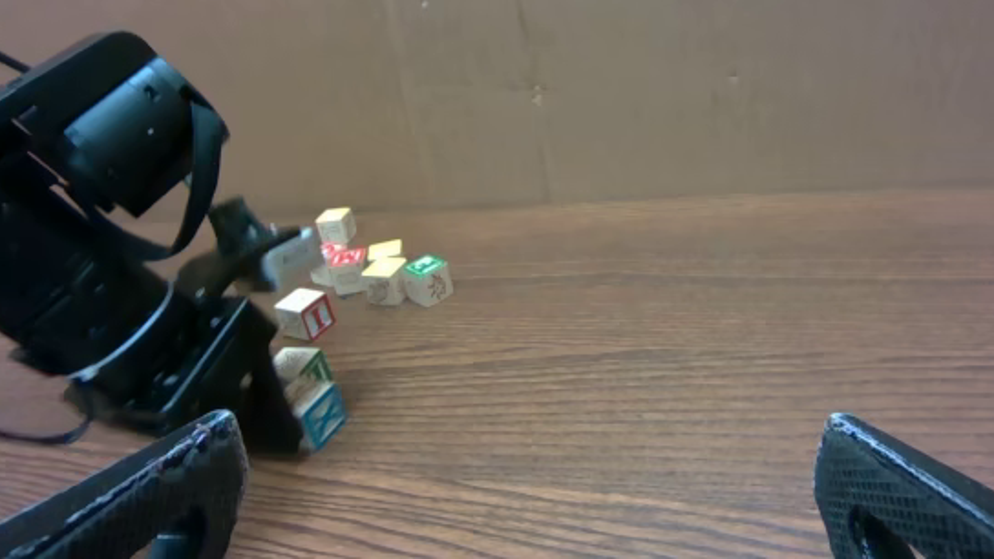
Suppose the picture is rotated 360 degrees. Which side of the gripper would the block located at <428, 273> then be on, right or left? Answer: left
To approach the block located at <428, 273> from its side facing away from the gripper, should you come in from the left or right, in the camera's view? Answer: left
